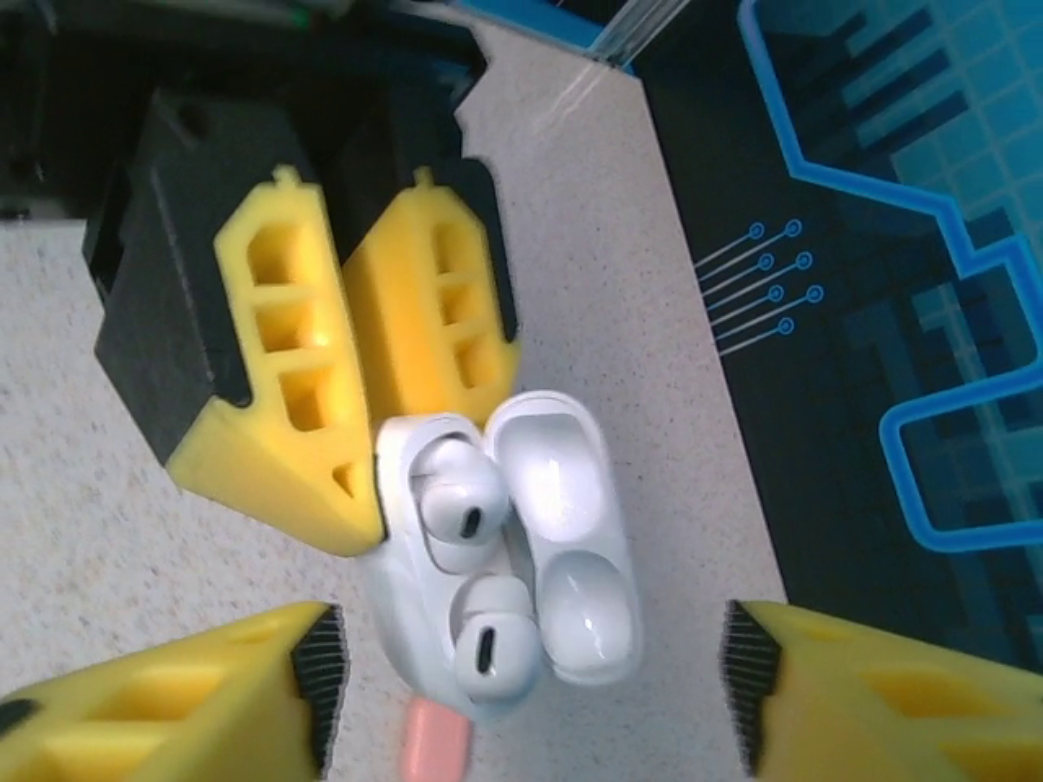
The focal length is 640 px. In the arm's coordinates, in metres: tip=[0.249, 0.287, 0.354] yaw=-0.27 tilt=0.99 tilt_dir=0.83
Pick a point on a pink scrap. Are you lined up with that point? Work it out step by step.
Pink scrap: pixel (437, 742)
Spot straight below the gripper: (453, 637)
Error right in the picture: about 0.152 m (measured parallel to the ground, though from here the point appears left of the landing spot)
Error up in the picture: about -0.057 m
Picture right, in the arm's axes = (cos(yaw), sin(yaw)) = (cos(-0.27), sin(-0.27)) = (0.964, -0.267)
Picture up, in the arm's axes = (-sin(yaw), cos(yaw)) = (0.267, 0.964)
Move = error right * picture right + error up * picture up = 0.152 * (0.964, -0.267) + (-0.057) * (0.267, 0.964) = (0.131, -0.096) m
New position = tip + move = (0.249, 0.287) + (0.131, -0.096) = (0.380, 0.191) m
Length of the move = sqrt(0.131^2 + (-0.096)^2) = 0.162 m
Lined up (within 0.02 m)? 0.162 >= 0.02, so no
